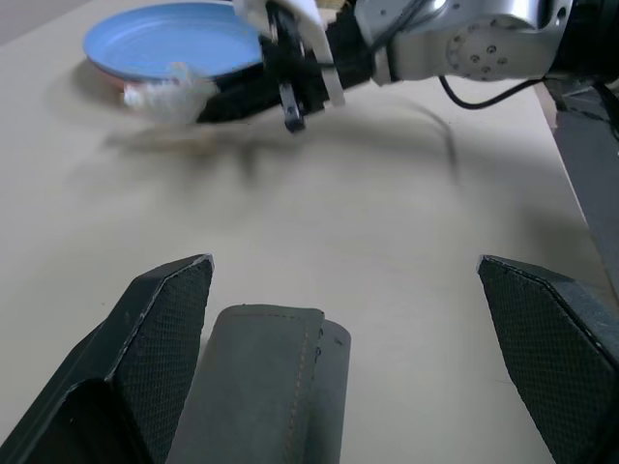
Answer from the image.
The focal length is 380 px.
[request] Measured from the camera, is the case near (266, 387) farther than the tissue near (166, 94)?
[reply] nope
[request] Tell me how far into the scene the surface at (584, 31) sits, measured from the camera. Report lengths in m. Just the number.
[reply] 0.234
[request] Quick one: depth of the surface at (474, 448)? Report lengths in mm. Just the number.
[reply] 162
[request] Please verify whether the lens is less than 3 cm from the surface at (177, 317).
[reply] nope
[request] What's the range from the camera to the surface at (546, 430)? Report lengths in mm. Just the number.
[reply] 73
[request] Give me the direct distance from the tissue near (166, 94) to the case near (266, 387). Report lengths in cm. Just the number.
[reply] 22.9
